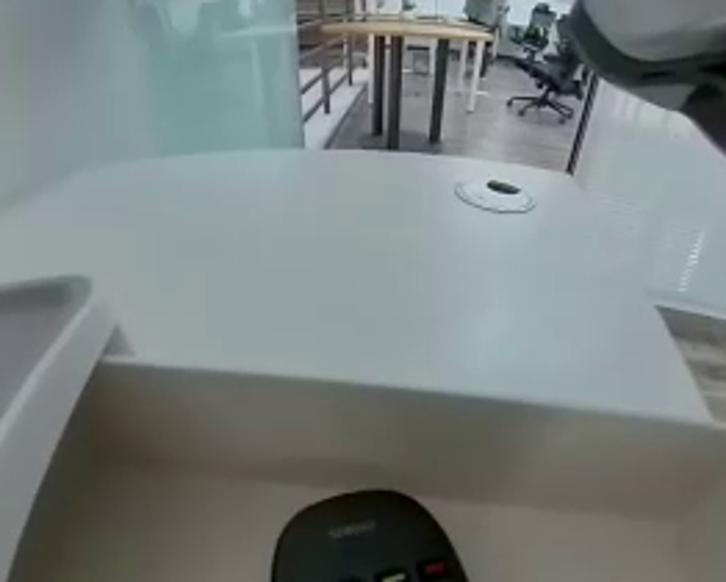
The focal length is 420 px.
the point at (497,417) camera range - 99 millimeters
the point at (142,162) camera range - 453 millimeters
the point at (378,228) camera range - 307 millimeters
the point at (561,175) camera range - 429 millimeters
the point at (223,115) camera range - 798 millimeters
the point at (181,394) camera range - 107 millimeters
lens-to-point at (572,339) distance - 217 millimeters
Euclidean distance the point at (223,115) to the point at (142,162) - 392 millimeters
